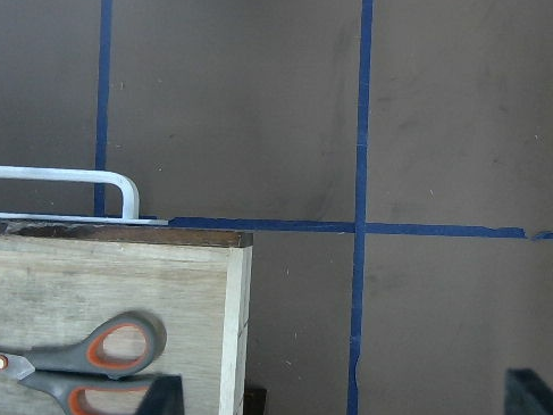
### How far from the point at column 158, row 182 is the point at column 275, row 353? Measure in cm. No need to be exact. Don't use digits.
nineteen centimetres

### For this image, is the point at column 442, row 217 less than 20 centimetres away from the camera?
no

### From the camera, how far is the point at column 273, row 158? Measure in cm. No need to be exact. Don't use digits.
forty-nine centimetres

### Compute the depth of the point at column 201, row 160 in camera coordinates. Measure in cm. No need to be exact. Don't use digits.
forty-nine centimetres

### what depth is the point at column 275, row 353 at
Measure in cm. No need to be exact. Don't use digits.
fifty centimetres

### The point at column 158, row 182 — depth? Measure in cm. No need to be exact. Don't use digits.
fifty centimetres

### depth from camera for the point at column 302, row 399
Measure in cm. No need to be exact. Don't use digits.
fifty centimetres

